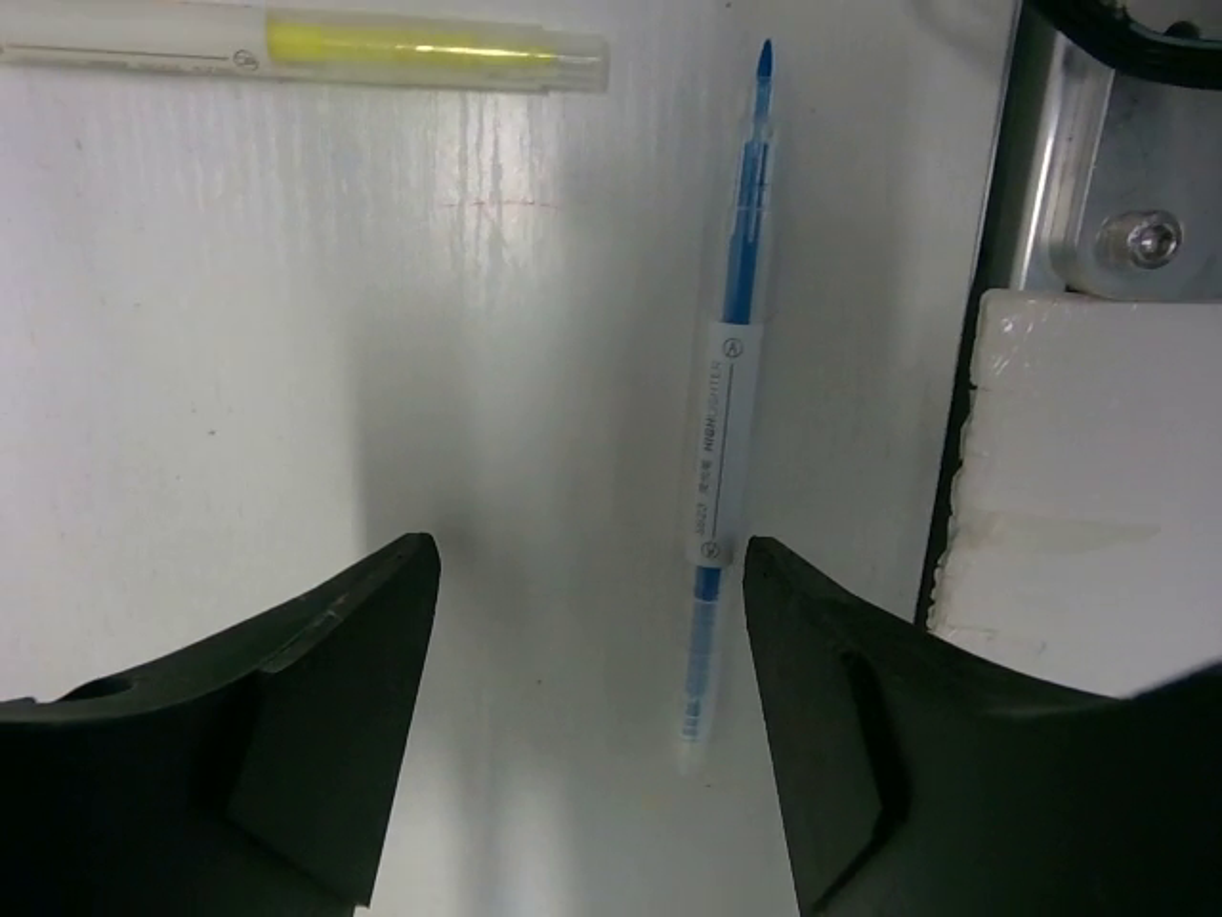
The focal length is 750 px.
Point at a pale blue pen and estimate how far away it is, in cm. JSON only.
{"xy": [732, 358], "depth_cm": 14.2}
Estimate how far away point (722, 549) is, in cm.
15.5
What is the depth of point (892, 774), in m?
0.07
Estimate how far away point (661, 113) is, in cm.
12.8
